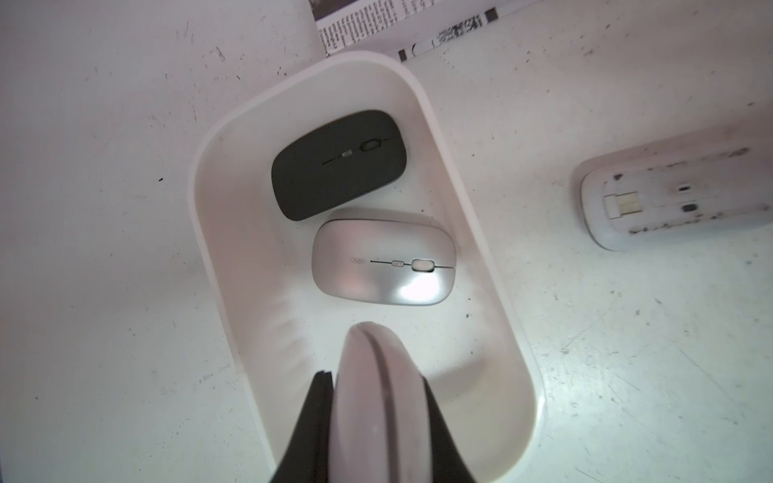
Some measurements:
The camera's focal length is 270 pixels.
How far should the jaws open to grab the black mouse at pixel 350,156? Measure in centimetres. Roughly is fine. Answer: ~6 cm
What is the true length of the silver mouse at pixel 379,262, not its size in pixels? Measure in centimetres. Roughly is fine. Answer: ~11 cm
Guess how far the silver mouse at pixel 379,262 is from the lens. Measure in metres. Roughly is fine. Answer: ~0.19 m
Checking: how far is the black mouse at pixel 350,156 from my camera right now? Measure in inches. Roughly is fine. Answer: ~8 in
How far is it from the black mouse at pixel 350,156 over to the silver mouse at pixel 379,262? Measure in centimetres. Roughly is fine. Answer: ~8 cm
